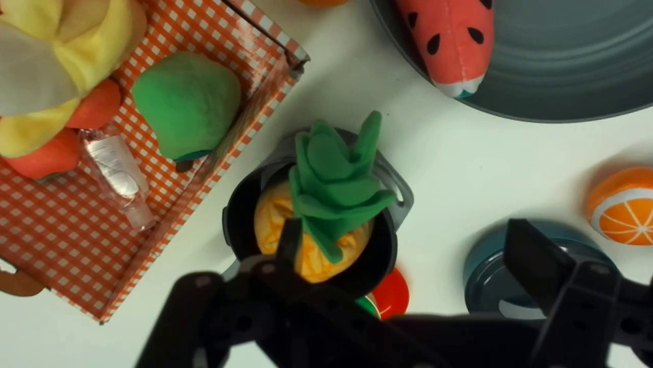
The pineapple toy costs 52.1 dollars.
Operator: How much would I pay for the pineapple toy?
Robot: 52.1 dollars
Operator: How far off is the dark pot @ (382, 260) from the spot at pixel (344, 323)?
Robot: 6.6 inches
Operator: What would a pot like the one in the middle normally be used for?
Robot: A pot like that is normally used for cooking food.
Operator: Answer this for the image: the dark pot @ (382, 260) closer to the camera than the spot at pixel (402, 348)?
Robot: no
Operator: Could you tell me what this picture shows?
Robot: Soft toy fruits, dark cookware and a red-and-white checkered box sit on a white surface, with black gripper parts at the bottom.
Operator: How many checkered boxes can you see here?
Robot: There is one checkered box.
